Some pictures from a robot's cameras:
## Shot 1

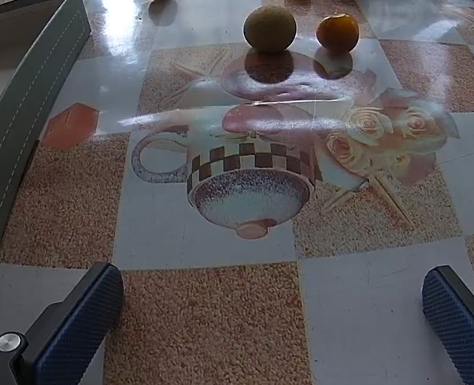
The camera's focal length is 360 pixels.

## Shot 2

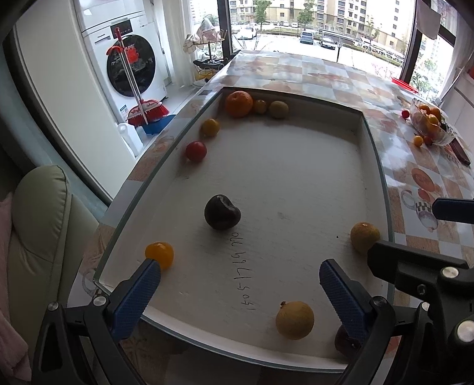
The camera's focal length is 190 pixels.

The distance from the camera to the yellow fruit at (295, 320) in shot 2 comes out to 9cm.
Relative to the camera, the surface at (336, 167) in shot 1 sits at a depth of 14cm.
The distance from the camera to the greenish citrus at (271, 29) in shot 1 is 17cm.
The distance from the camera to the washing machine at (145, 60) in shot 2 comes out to 109cm.
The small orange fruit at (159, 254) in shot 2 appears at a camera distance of 13cm.
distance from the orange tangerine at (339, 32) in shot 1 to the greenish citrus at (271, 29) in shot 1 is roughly 4cm
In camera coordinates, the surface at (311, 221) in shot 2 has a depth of 16cm.
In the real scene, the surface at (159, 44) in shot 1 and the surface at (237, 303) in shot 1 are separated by 15cm, point to point.
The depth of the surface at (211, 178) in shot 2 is 19cm.
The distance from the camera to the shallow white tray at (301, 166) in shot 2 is 20cm.
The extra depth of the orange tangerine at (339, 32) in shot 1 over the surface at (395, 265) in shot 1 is 5cm.
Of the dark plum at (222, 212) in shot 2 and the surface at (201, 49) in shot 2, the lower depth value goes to the dark plum at (222, 212) in shot 2.
